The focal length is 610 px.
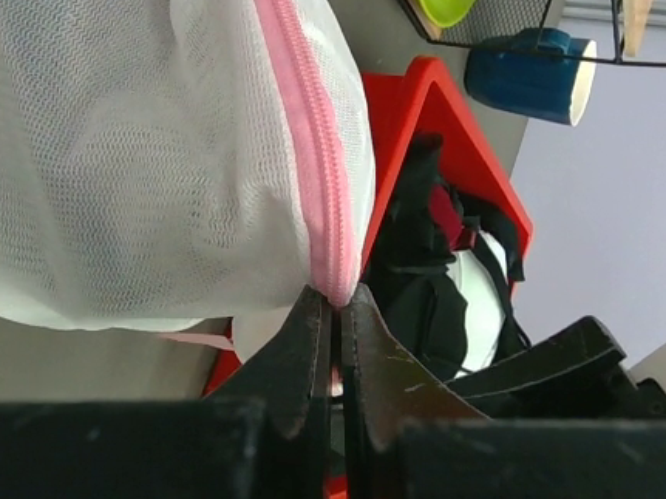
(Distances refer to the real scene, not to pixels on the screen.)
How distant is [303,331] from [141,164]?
0.059 metres

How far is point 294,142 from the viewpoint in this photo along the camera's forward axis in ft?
0.403

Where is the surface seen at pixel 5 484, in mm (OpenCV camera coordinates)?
(-17, 12, 32)

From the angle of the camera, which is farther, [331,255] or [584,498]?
[331,255]

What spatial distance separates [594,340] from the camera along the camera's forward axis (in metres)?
0.237

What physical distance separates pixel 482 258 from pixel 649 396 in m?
0.279

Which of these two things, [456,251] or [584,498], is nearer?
[584,498]

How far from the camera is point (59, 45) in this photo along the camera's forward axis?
13.6cm

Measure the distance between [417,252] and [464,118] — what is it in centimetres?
10.4

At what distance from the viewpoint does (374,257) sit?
38.2 centimetres

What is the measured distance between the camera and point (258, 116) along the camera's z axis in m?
0.123

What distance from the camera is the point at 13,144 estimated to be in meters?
0.140

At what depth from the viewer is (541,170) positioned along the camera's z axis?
911mm

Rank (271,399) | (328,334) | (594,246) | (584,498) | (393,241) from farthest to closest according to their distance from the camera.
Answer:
(594,246), (393,241), (328,334), (271,399), (584,498)

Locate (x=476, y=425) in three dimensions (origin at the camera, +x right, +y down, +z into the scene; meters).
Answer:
(0.008, 0.010, 0.034)

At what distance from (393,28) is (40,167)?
37.3 centimetres

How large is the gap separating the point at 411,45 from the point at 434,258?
0.194 m

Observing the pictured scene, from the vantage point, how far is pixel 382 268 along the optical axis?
0.383 m

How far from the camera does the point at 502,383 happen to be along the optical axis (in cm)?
24.0

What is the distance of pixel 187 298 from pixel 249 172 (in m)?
0.039

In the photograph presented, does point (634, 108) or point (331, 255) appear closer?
point (331, 255)

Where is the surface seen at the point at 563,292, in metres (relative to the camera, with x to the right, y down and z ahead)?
(0.332, 0.062, 0.871)

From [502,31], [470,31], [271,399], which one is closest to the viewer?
[271,399]
